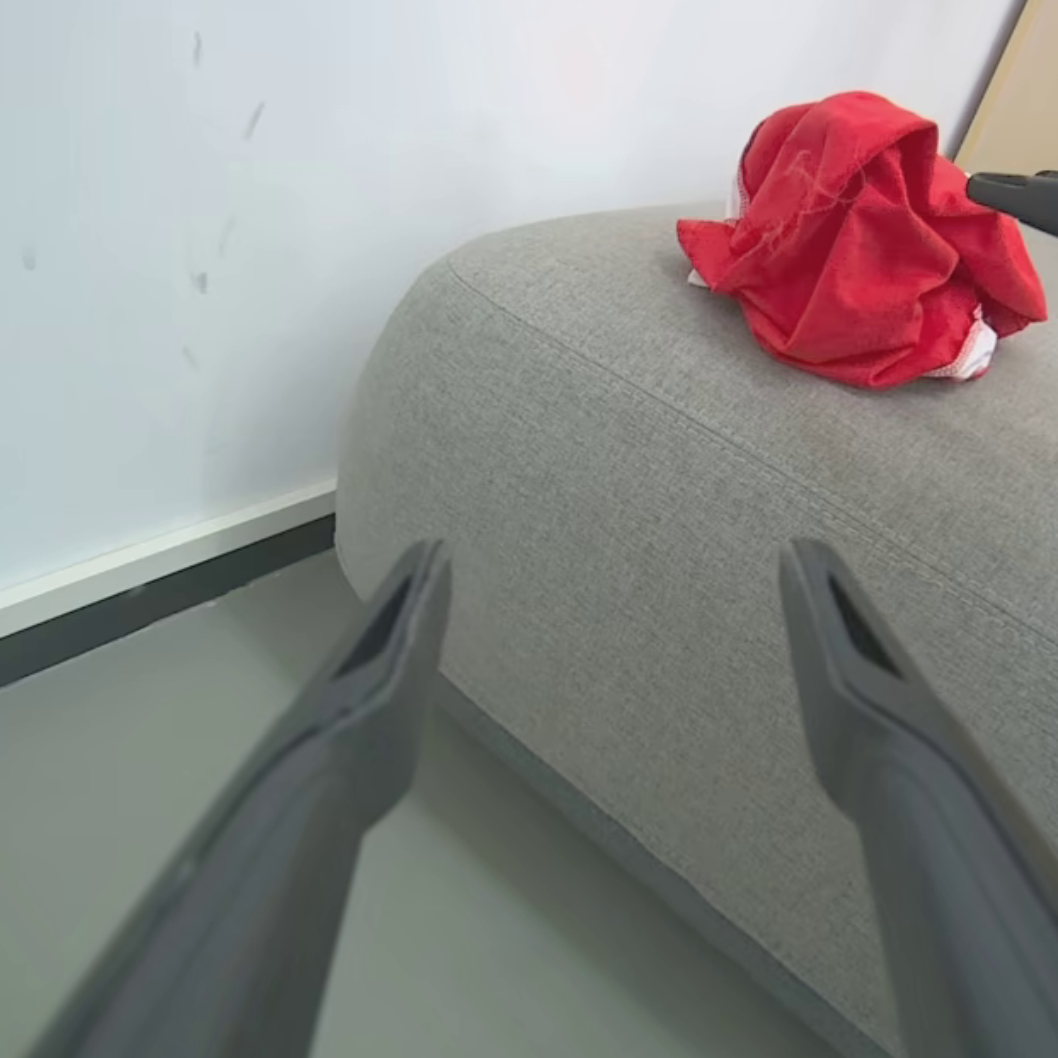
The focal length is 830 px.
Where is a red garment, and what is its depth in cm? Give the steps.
Pixel: (861, 261)
Endpoints: (758, 340), (961, 172)
Apparent size = √((961 - 758)² + (340 - 172)²) = 264 px
Real size ≈ 11.9 cm
Distance = focal length × real size / apparent size = 830 × 11.9 / 264 = 37.4 cm
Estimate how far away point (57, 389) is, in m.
0.455
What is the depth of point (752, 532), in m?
0.368
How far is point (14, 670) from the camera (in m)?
0.522
